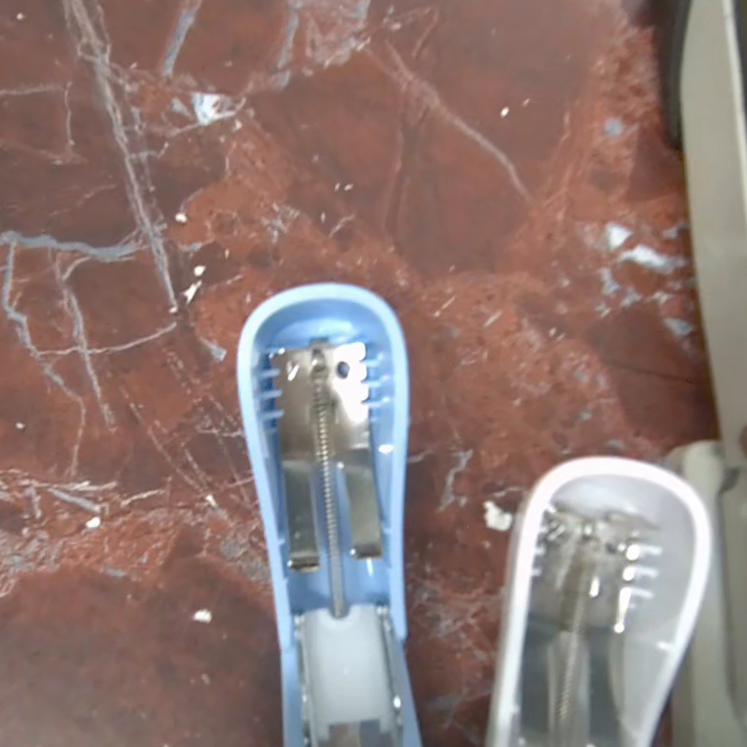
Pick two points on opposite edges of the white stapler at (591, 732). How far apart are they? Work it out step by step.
Physical size ~ 2.6 cm
Edge pixels: (491, 709), (652, 746)
Size in the image = sqrt((652 - 491)**2 + (746 - 709)**2) = 165 px
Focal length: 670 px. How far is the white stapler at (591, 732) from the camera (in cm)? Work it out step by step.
Depth = focal length * physical size / size in the image = 670 * 2.6 / 165 = 10.6 cm
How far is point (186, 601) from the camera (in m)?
0.138
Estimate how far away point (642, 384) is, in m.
0.148
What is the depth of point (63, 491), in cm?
14.7
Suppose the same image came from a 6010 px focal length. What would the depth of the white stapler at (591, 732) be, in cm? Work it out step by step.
Depth = focal length * physical size / size in the image = 6010 * 2.6 / 165 = 94.7 cm
